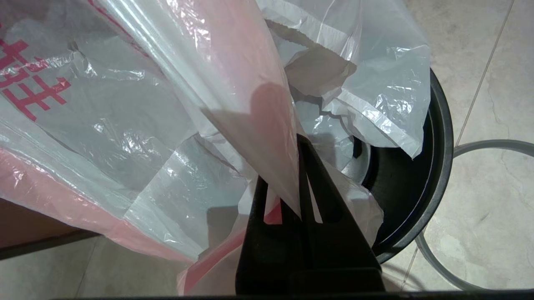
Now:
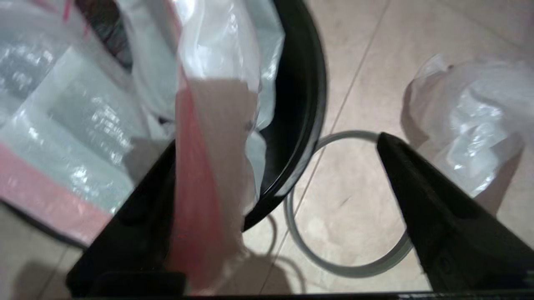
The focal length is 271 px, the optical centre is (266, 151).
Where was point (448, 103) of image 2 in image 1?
out of view
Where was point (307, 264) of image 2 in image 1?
[444, 284]
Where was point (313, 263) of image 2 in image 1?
[450, 284]
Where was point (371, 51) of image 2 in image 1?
[499, 48]
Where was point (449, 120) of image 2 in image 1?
out of view
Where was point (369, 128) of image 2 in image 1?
[508, 134]
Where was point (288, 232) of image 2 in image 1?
[417, 250]
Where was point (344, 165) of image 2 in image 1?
[478, 179]
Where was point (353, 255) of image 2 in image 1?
[503, 278]
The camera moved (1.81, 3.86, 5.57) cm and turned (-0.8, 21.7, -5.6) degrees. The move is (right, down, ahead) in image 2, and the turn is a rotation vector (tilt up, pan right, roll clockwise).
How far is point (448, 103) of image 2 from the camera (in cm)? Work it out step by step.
Same point in image 1: out of view, so can't triangulate
Estimated depth ~ 38.9 cm
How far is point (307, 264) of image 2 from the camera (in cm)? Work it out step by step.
Same point in image 1: (444, 284)
Lens distortion: small
Corrected for the turn = (444, 284) rotated by (0.8, -21.7, 5.6) degrees = (310, 271)
Parallax in y = 271 - 264 = 7 px, too small to triangulate
Estimated depth ~ 45.2 cm
